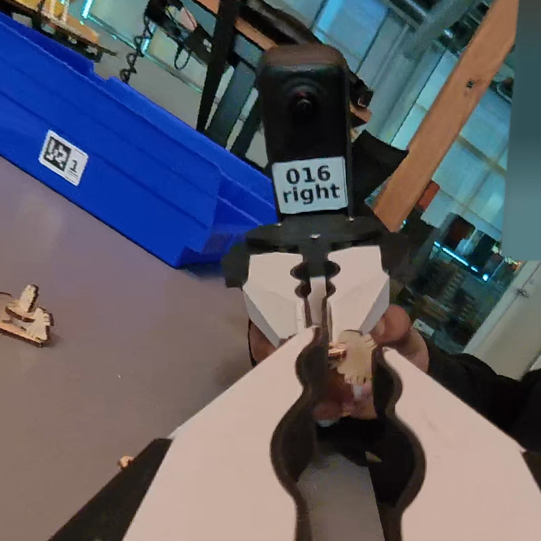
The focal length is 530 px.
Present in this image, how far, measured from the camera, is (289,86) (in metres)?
0.287

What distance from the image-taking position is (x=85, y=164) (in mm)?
545

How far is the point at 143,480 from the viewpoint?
3.39 inches

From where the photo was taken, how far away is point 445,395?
10.2cm

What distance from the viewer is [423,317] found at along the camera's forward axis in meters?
4.801

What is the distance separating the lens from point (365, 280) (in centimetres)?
21.5

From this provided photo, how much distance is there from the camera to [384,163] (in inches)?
84.80

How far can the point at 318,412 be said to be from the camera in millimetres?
262
